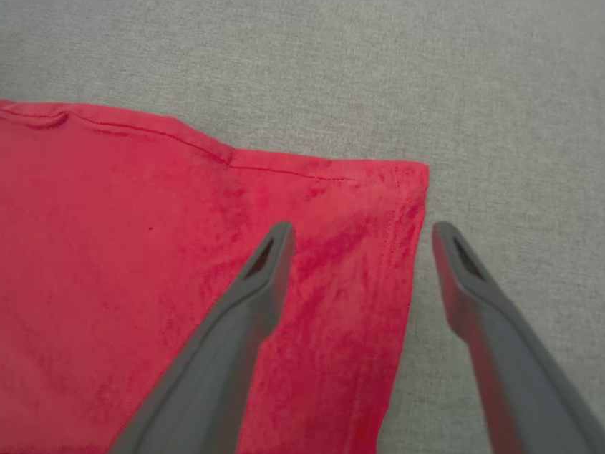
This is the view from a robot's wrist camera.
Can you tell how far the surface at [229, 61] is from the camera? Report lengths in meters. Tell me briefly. Close to 0.236 m.
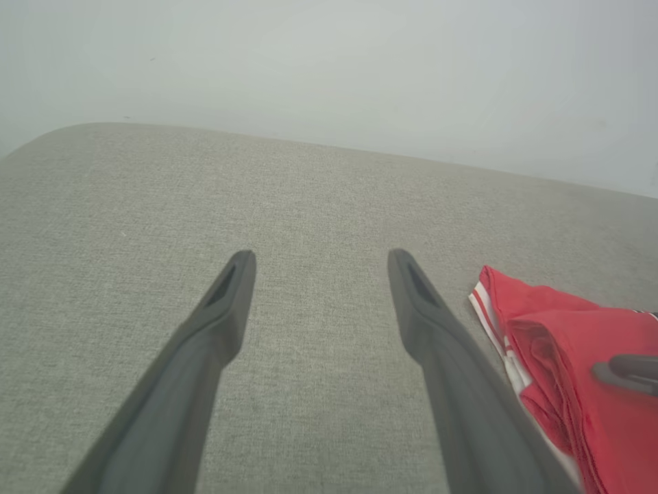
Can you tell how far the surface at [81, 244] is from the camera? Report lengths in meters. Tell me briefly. Close to 0.263 m.
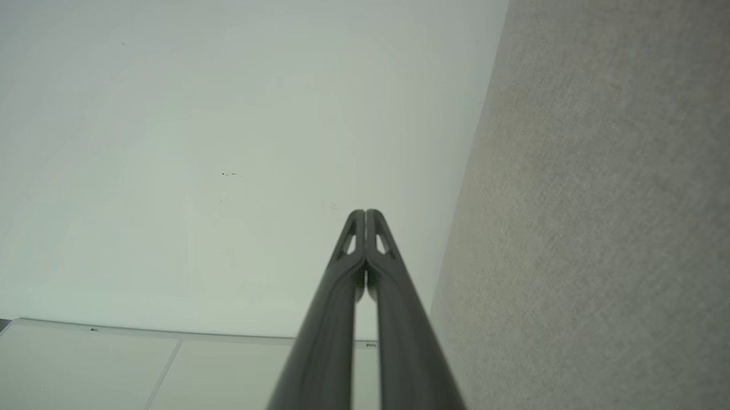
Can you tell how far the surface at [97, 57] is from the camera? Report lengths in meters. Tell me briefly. Close to 0.513 m.
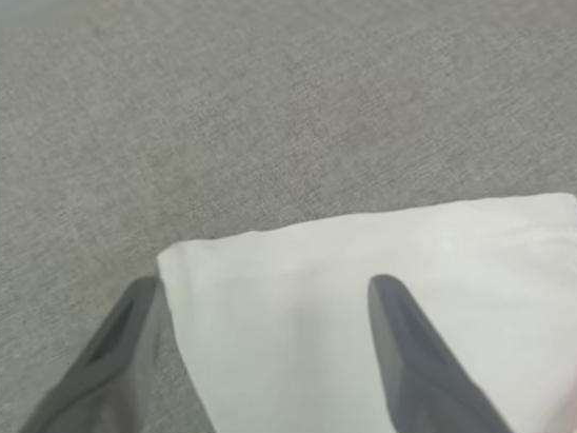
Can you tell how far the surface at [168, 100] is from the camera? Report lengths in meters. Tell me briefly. Close to 0.199 m.
